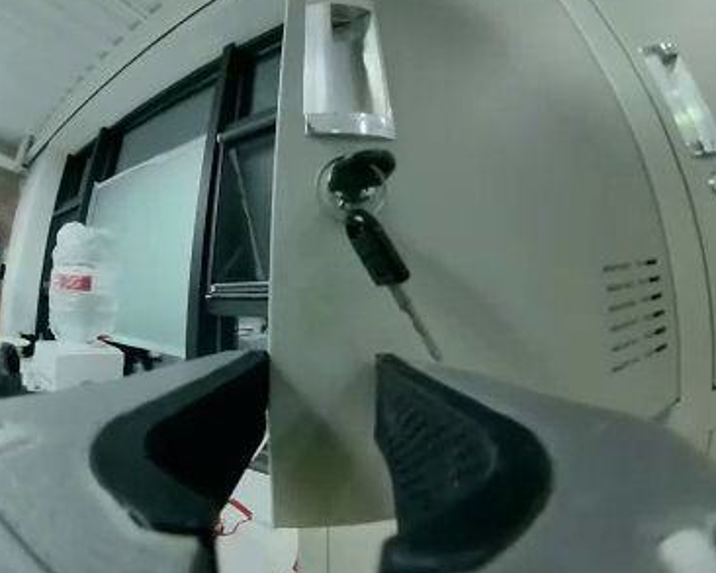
Guess how far point column 110, row 173 is from the lens.
A) 11.2 ft
B) 6.6 ft
B) 6.6 ft
Point column 247, row 292 is how far from the camera?
A) 5.5 ft
B) 2.8 ft
C) 3.9 ft
D) 2.0 ft
C) 3.9 ft
distance camera point column 110, row 132
A) 6.5 ft
B) 9.6 ft
A) 6.5 ft
Tell me the depth offset from point column 198, row 18 to point column 114, row 67.
A) 0.9 ft
B) 0.6 ft
A) 0.9 ft
